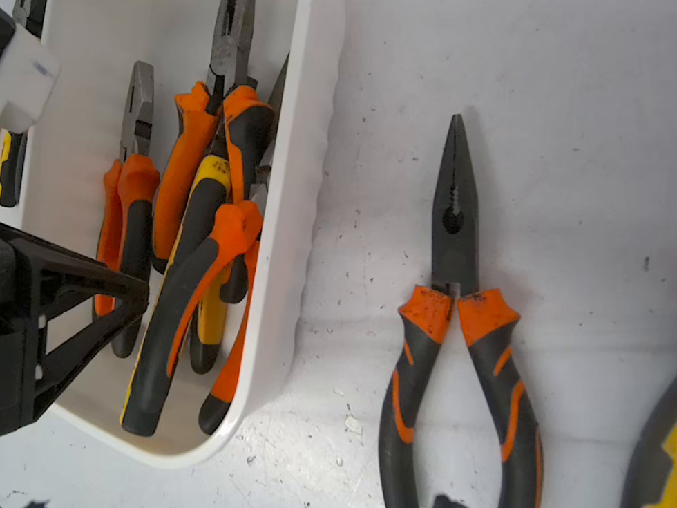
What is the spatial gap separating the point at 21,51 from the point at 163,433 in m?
0.155

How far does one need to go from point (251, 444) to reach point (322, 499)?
45mm

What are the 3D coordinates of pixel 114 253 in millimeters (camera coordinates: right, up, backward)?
(-131, 0, -250)

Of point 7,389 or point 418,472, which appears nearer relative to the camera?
point 7,389

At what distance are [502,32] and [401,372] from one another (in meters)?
0.139

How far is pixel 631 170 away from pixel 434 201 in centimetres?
6.7

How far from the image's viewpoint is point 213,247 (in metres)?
0.185

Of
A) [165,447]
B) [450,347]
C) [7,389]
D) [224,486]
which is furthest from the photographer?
[224,486]

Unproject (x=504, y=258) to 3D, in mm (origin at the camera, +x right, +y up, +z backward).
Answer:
(65, -2, -208)

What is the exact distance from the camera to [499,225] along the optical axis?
209 mm

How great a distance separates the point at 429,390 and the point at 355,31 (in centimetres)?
16.2

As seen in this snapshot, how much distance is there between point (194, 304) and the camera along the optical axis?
17.8 cm

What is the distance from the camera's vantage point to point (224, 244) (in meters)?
0.187

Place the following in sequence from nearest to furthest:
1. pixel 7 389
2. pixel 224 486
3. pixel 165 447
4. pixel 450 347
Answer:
pixel 7 389, pixel 165 447, pixel 450 347, pixel 224 486

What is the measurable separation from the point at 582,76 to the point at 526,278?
75mm

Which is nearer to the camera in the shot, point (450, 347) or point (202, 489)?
point (450, 347)

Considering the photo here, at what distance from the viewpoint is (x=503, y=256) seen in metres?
0.208

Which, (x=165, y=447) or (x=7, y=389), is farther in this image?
(x=165, y=447)

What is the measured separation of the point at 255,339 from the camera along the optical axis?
0.564 ft

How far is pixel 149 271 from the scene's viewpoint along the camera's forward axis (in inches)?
9.35

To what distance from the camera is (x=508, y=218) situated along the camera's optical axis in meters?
0.208

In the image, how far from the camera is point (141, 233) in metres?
0.233

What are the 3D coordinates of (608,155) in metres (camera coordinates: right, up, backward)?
(0.097, 0.034, -0.199)
